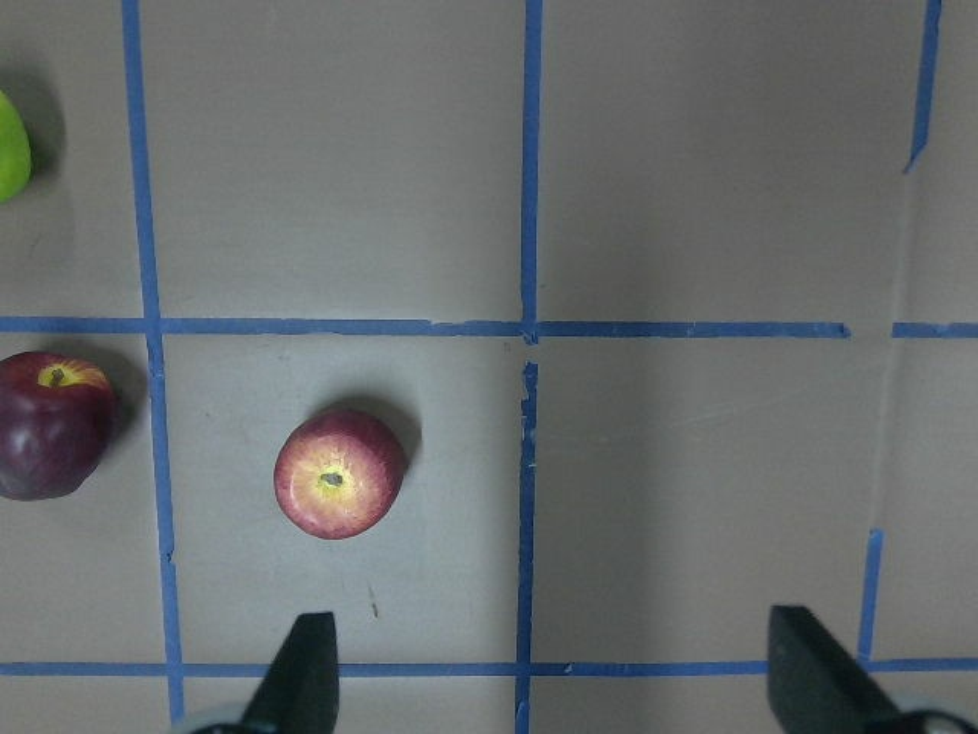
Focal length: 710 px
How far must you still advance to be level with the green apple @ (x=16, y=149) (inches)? 10.0 inches
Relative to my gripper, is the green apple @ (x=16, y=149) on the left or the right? Left
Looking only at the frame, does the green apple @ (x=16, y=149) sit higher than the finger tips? Yes
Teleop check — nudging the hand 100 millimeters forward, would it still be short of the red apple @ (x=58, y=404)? Yes
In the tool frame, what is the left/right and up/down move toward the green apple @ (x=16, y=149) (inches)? 11.2 inches left; 6.1 inches up
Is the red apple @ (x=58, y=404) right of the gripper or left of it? Left
